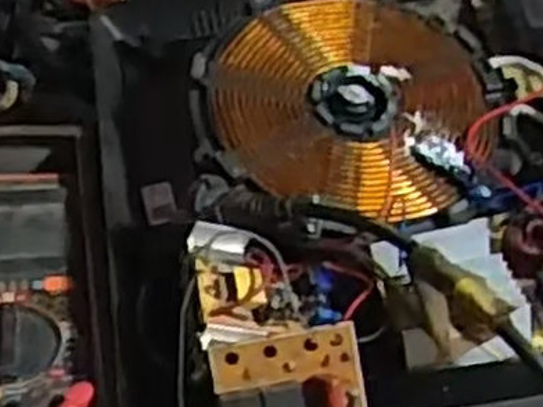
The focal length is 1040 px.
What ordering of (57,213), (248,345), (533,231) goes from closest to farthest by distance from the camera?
(248,345), (533,231), (57,213)

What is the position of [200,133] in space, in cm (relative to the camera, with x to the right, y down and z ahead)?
(-3.5, -3.4, 51.5)

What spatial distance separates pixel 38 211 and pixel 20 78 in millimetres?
110

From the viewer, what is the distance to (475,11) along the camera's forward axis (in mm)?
616

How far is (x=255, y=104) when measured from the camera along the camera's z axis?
524 millimetres

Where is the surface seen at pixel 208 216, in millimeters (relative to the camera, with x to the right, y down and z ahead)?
(-27, 6, 455)

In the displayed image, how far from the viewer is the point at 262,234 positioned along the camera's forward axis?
46.3cm

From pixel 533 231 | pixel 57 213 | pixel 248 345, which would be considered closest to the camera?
pixel 248 345

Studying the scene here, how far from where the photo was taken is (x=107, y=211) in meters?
0.513

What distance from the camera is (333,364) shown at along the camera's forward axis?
409mm

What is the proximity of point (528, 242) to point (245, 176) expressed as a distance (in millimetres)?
136

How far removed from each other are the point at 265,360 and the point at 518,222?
0.500ft

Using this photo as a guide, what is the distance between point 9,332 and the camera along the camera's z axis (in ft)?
1.566

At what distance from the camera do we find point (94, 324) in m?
0.472

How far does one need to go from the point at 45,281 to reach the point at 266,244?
0.389 feet

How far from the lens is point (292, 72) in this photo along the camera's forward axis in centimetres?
53.9

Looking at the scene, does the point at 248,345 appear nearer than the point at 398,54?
Yes

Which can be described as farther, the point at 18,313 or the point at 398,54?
the point at 398,54

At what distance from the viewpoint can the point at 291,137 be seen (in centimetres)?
51.6

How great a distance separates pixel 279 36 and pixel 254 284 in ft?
0.557

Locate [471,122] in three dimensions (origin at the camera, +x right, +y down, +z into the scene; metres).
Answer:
(0.103, -0.042, 0.536)

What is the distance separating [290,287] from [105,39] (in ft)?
0.776

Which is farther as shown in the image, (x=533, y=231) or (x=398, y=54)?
(x=398, y=54)
